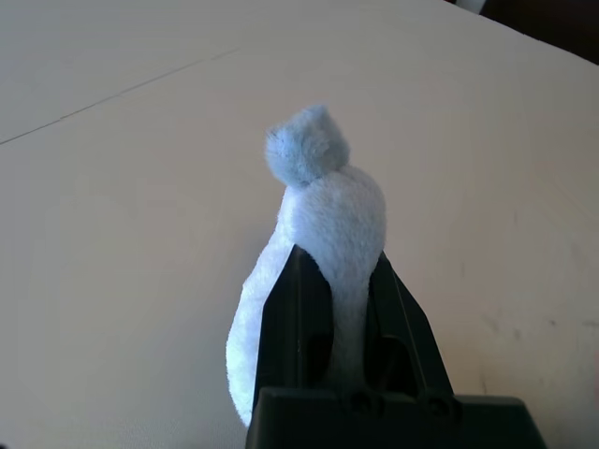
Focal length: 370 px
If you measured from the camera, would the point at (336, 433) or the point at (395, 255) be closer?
the point at (336, 433)
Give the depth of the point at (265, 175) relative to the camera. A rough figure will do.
27 centimeters
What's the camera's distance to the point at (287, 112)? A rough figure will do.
31 centimeters
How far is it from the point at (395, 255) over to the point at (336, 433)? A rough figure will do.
20 centimeters
